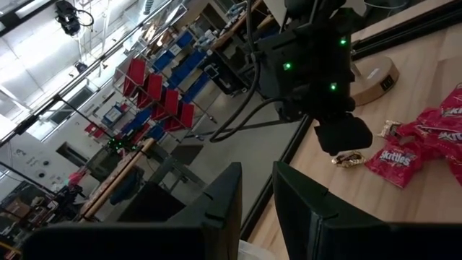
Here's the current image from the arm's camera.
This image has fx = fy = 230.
Q1. Give me the depth of the gold candy seen at <350, 159>. Roughly is fine.
A1. 43 cm

Q2. How broad is the red packet seen at <395, 162>? Roughly is fine.
A2. 7 cm

Q3. what's the real distance the red packet seen at <395, 162> to the gold candy seen at <350, 159>
Roughly is fine.
A3. 8 cm

Q4. Quick one: depth of the red packet seen at <395, 162>? Roughly is fine.
A4. 36 cm

